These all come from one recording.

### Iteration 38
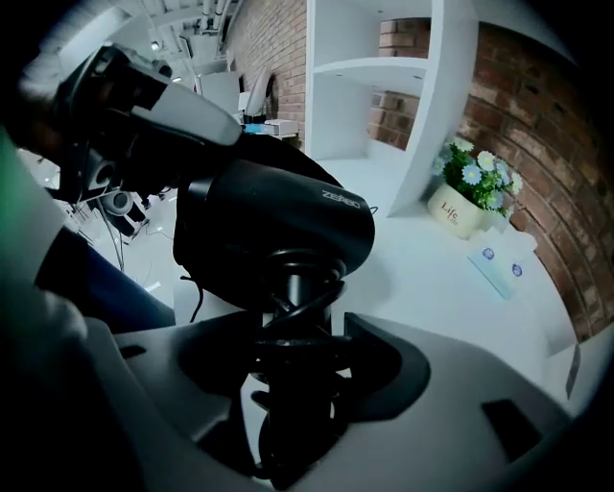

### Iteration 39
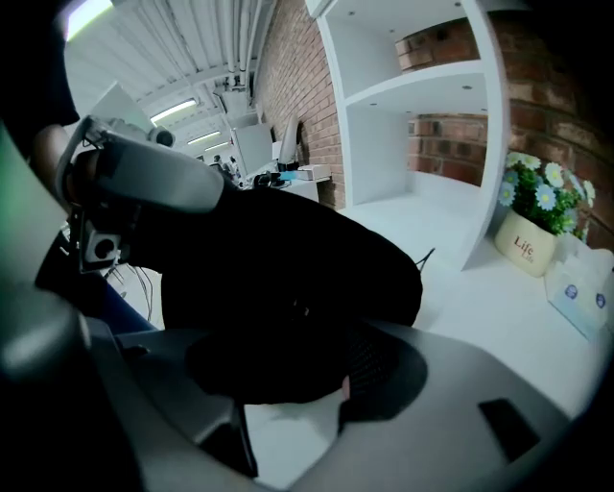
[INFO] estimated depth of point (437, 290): 0.14m
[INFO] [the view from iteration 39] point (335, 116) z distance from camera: 0.66m
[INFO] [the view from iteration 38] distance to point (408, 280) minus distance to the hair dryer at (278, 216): 0.09m
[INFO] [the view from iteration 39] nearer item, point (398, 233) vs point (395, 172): Point (398, 233)
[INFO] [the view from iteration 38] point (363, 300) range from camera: 0.16m
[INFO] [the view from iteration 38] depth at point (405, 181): 0.20m
